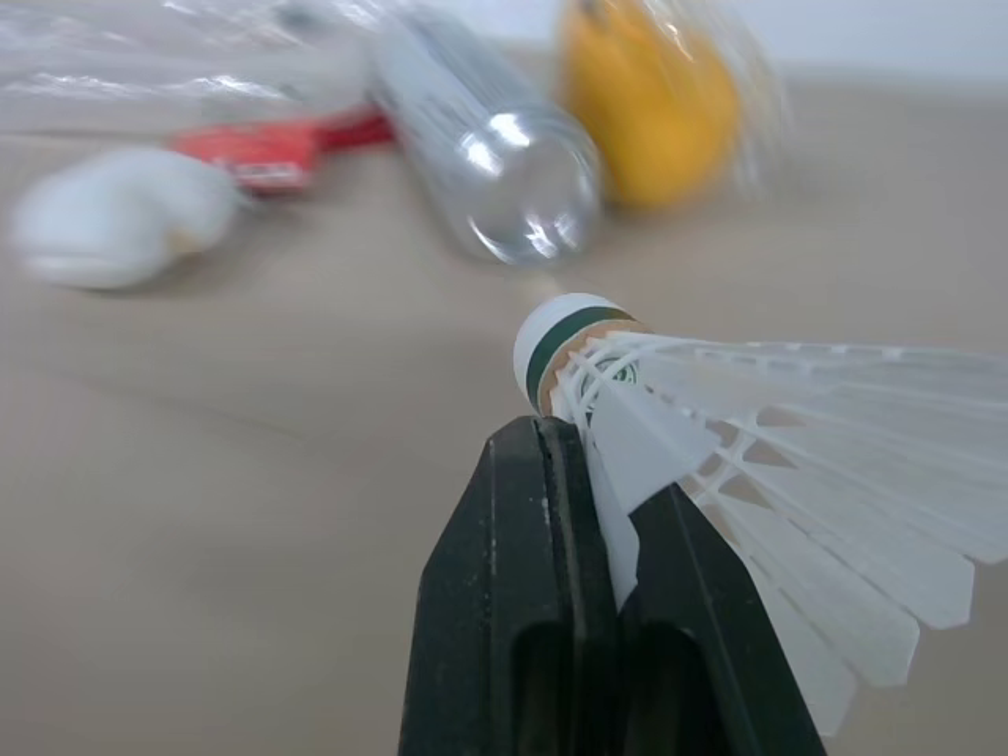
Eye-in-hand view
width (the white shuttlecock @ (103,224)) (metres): 0.046
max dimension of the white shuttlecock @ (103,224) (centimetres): 7.5
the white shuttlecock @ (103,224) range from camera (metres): 0.206
